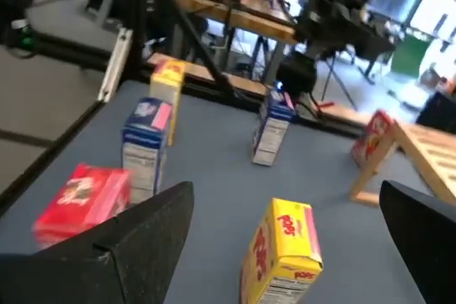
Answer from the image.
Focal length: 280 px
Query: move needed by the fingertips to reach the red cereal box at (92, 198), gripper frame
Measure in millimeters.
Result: The hand-frame displacement from the fingertips to the red cereal box at (92, 198) is 143 mm left, 54 mm down and 87 mm forward.
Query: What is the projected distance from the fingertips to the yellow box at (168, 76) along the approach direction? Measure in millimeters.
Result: The forward distance from the fingertips along the approach axis to the yellow box at (168, 76) is 321 mm.
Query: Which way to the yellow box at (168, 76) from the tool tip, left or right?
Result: The yellow box at (168, 76) is positioned to the gripper's left.
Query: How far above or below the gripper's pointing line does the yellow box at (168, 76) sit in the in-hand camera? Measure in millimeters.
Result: Looking through the wrist camera, the vertical separation between the gripper's forward line and the yellow box at (168, 76) is 11 mm up.
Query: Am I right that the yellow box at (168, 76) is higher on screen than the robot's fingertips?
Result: Yes.
